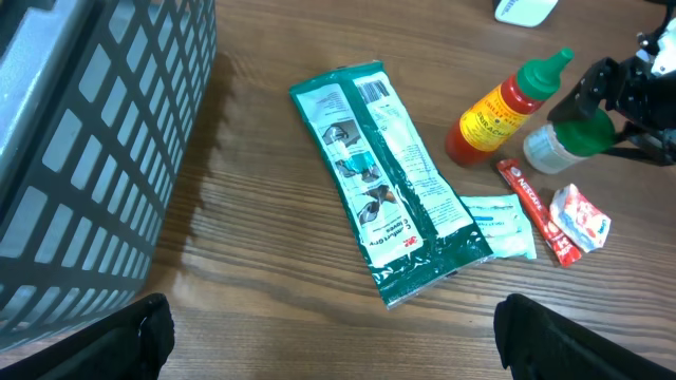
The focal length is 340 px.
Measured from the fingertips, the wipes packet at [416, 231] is 0.296 m away.
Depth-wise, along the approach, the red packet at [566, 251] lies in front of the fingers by 0.281 m.
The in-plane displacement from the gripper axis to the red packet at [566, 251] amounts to 0.287 m to the right and 0.186 m down.
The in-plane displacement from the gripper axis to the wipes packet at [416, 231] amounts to 0.085 m to the right and 0.135 m down.
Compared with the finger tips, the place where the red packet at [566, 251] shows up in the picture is higher.
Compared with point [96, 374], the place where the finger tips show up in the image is higher.
